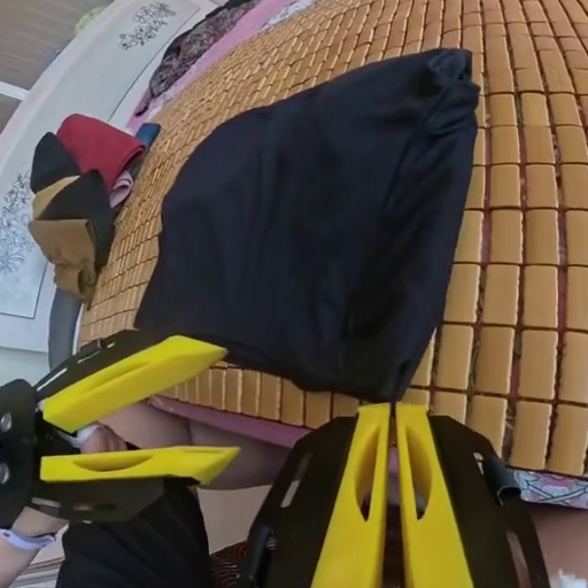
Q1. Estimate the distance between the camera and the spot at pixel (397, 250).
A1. about 206 mm

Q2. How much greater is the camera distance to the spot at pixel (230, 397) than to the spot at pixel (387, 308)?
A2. about 105 mm

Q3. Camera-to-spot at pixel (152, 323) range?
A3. about 410 mm

